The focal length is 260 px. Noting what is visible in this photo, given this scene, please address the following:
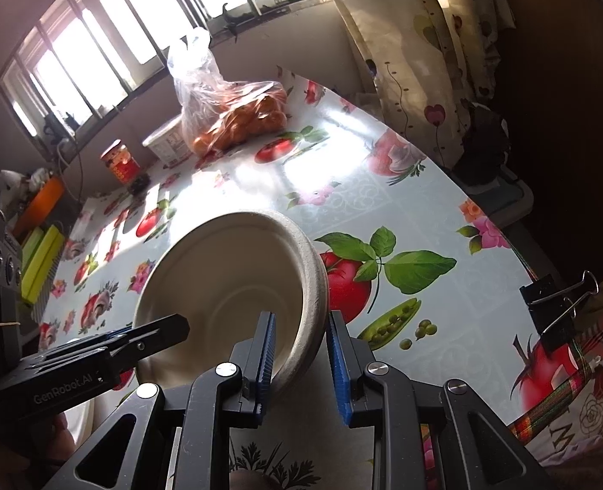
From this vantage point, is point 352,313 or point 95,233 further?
point 95,233

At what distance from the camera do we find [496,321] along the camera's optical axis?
12.7 centimetres

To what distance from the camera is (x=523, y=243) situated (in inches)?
28.36

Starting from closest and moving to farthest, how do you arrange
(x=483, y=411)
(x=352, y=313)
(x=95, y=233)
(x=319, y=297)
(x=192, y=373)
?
(x=483, y=411)
(x=319, y=297)
(x=192, y=373)
(x=352, y=313)
(x=95, y=233)

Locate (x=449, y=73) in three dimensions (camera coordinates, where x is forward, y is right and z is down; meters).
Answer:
(0.367, 0.286, -0.334)

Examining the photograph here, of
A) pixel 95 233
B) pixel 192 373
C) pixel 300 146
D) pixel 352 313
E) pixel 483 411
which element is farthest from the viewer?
pixel 95 233

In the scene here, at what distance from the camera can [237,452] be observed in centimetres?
13.4

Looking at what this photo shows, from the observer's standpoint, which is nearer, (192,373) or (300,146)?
(192,373)

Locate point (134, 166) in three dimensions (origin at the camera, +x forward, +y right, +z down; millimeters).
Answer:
(508, -393, -187)

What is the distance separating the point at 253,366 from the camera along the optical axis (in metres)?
0.081

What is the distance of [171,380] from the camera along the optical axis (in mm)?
132

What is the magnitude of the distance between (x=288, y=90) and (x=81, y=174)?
741 mm

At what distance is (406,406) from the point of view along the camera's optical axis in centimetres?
5.9

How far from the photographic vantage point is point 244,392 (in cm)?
7.1

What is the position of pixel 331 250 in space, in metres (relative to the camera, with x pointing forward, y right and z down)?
(0.215, 0.025, 0.005)

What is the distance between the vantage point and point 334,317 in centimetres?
11.2

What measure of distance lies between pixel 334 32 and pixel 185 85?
44.3 cm

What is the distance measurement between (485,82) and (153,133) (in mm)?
945

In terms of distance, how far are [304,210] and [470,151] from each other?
1.587 feet

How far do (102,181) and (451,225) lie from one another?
3.130ft

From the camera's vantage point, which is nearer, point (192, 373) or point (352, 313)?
point (192, 373)

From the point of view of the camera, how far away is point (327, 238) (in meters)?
0.225

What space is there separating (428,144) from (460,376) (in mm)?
441
